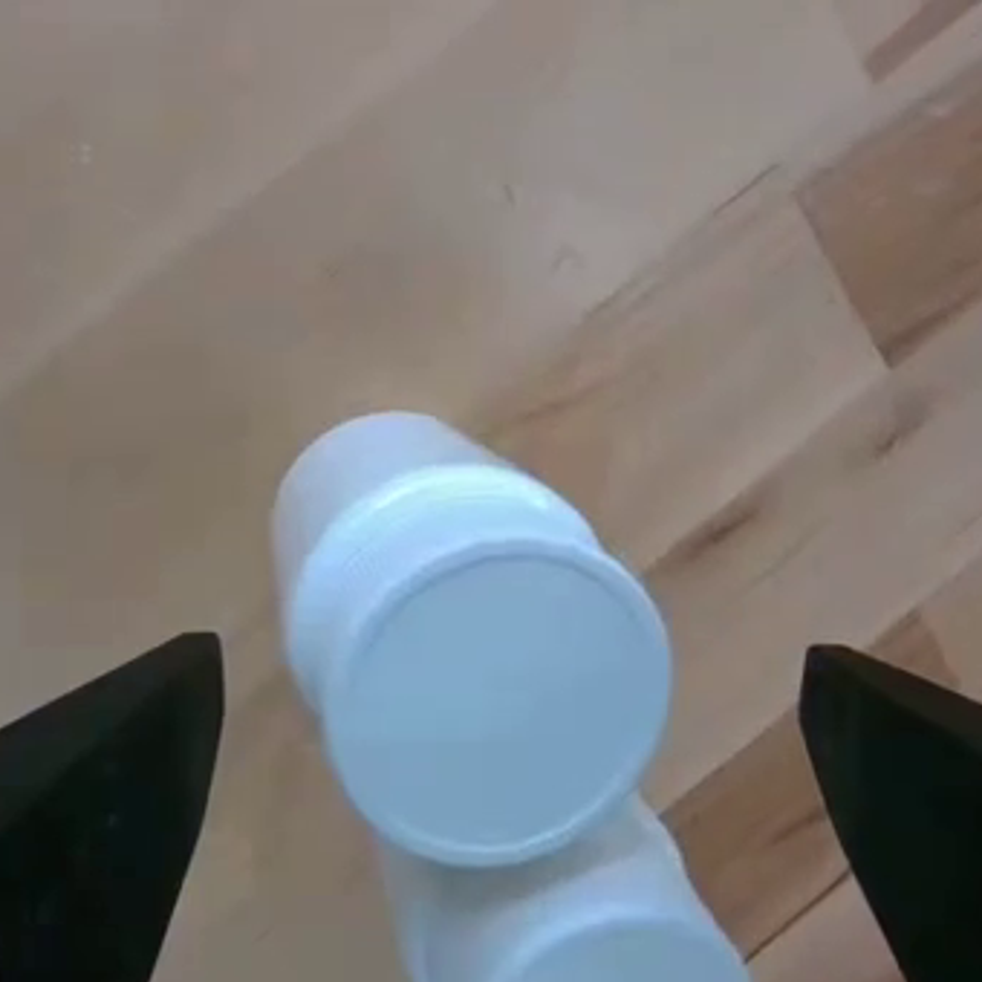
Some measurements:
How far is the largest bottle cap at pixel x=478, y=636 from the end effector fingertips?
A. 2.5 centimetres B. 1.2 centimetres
A
